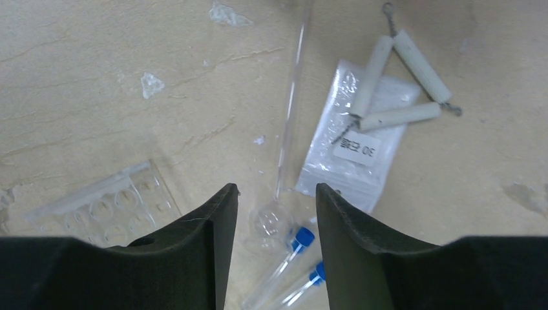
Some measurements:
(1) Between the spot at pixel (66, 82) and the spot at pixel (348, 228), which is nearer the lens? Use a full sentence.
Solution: Of the spot at pixel (66, 82) and the spot at pixel (348, 228), the one nearer the lens is the spot at pixel (348, 228).
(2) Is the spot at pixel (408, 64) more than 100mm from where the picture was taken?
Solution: yes
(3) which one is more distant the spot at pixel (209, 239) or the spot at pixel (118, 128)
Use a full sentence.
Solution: Given the spot at pixel (209, 239) and the spot at pixel (118, 128), the farther one from the lens is the spot at pixel (118, 128).
